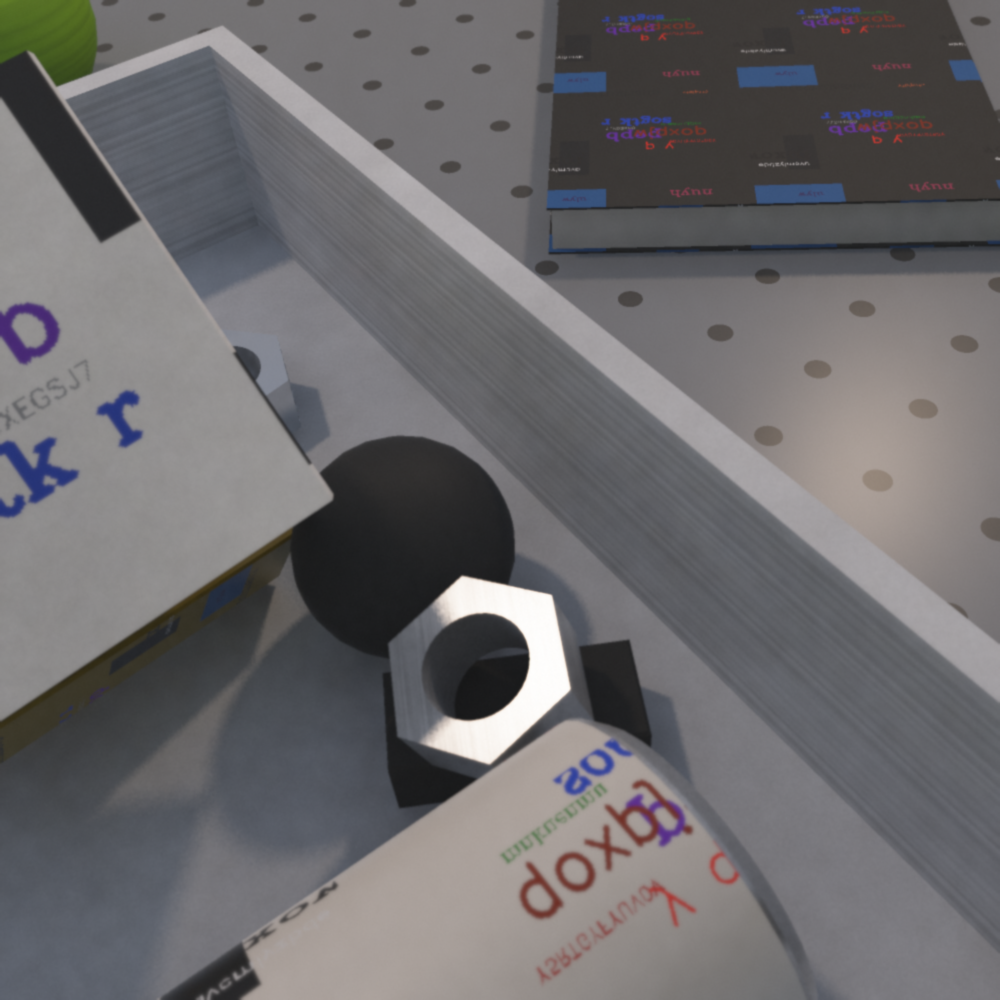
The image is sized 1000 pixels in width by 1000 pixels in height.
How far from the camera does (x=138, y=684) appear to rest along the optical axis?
29.6 cm

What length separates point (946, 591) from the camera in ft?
0.990

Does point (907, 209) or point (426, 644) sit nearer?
point (426, 644)

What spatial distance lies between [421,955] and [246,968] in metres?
0.030

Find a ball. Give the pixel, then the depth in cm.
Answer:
[398, 537], 25.6 cm

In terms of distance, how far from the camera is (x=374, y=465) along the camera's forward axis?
0.265m

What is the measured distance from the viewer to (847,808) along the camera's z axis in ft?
0.855

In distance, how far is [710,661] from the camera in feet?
0.936

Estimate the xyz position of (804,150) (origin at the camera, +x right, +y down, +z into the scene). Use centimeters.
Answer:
(11.1, -12.8, 40.8)

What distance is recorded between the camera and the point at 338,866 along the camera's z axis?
0.260 metres

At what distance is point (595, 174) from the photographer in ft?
1.335

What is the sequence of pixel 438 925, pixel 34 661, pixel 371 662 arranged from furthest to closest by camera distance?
1. pixel 371 662
2. pixel 34 661
3. pixel 438 925

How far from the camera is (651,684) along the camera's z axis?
0.286m

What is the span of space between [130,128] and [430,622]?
0.746 ft

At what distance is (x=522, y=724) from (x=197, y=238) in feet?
0.869

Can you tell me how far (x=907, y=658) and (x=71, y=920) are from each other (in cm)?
19.3

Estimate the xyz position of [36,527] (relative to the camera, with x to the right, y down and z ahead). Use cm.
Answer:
(-8.2, 0.5, 19.8)

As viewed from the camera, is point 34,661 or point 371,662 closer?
point 34,661
